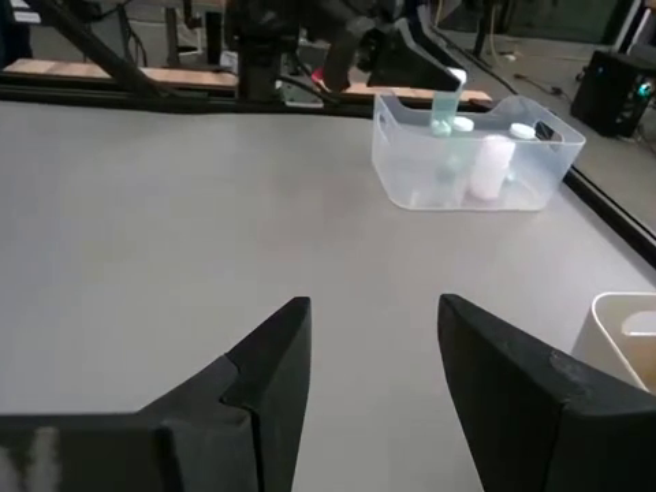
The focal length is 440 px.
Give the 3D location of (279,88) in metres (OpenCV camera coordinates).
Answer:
(-0.064, -0.211, 0.591)

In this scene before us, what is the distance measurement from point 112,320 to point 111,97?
1.218 ft

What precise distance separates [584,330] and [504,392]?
20.1 cm

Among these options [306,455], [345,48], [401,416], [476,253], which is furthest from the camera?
[476,253]

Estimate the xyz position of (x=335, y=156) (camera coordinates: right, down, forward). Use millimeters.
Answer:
(9, -105, 517)

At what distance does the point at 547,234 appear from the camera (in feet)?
1.413

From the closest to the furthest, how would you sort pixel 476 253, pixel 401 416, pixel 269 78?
pixel 401 416 < pixel 476 253 < pixel 269 78

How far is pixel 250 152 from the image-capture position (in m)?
0.506

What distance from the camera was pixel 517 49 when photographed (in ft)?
14.798

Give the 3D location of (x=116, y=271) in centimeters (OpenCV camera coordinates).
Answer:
(-15.6, 1.9, 33.3)

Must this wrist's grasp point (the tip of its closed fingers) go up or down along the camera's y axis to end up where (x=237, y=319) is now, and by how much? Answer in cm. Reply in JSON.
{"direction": "down", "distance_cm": 3.2}

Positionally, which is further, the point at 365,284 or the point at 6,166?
the point at 6,166

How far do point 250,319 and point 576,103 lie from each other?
3.681m

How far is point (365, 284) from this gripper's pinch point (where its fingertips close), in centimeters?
23.9

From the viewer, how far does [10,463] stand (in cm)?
3.6

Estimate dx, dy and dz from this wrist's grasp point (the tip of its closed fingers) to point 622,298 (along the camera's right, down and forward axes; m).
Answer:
(0.151, 0.012, 0.133)

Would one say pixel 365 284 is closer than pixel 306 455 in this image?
No

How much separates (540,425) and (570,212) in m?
0.473

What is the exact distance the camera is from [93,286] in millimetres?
318

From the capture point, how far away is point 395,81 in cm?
39.1

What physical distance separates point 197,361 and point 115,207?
0.636ft

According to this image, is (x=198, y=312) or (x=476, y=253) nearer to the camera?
(x=198, y=312)

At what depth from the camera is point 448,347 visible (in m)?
0.096

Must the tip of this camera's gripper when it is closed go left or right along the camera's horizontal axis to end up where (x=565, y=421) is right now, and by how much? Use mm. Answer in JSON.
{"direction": "right", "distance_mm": 17}

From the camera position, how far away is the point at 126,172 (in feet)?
1.460

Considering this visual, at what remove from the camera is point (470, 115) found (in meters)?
0.515

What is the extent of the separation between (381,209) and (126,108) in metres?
0.359
